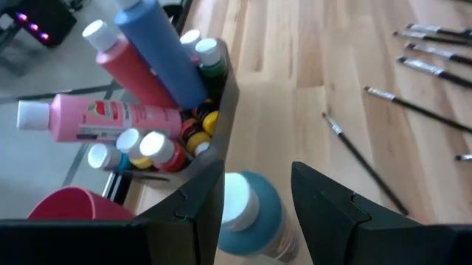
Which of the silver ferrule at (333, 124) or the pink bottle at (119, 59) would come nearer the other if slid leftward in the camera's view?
the silver ferrule

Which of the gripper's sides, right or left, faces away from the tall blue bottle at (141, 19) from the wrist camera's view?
right

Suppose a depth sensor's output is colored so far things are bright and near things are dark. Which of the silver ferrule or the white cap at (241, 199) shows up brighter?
the silver ferrule

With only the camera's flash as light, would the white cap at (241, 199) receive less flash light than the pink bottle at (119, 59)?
no

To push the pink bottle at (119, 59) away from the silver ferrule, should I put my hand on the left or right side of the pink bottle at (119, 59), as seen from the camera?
right

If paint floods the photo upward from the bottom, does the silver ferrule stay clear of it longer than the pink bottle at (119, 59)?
no

